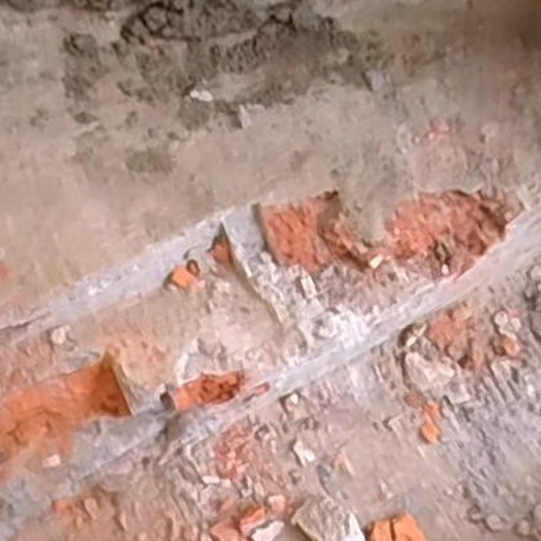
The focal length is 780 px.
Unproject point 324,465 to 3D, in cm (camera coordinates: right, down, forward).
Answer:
(4.3, 15.4, 61.9)

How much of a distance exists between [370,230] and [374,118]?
9.5 cm

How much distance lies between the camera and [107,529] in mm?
590

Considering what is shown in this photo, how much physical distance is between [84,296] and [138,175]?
0.096m

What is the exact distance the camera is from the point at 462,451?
63.1cm

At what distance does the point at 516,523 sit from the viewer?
1.978 ft

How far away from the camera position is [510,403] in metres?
0.650

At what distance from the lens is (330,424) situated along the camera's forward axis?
24.86 inches

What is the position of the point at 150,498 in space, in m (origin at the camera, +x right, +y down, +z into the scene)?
(-0.093, 0.177, 0.602)

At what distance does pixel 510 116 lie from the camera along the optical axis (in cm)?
60.6

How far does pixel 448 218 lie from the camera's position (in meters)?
0.585

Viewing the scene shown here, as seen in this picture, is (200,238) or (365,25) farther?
(365,25)

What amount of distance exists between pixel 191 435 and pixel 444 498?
20.4 centimetres

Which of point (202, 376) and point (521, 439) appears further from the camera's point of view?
point (521, 439)

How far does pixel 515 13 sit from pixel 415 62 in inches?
3.85

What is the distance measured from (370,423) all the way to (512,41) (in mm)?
331

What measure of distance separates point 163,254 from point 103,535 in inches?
8.74

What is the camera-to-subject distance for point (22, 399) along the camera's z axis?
1.790 feet

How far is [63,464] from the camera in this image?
58.9cm

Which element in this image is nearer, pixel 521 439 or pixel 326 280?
pixel 326 280

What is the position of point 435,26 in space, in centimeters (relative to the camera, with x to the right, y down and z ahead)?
(13.1, -19.3, 63.0)
